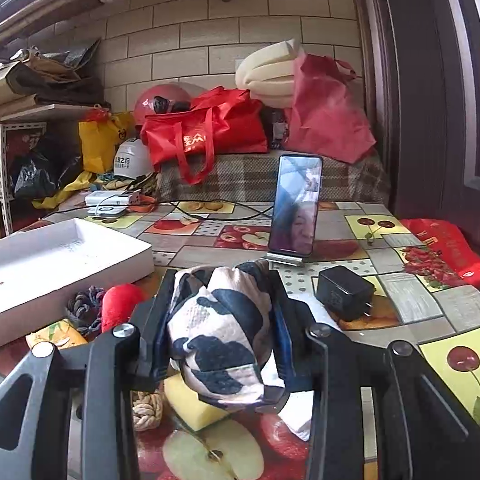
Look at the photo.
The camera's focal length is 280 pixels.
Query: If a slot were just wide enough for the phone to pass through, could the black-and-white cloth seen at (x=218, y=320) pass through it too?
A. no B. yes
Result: B
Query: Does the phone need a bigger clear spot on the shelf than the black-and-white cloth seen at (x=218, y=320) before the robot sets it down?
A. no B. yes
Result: B
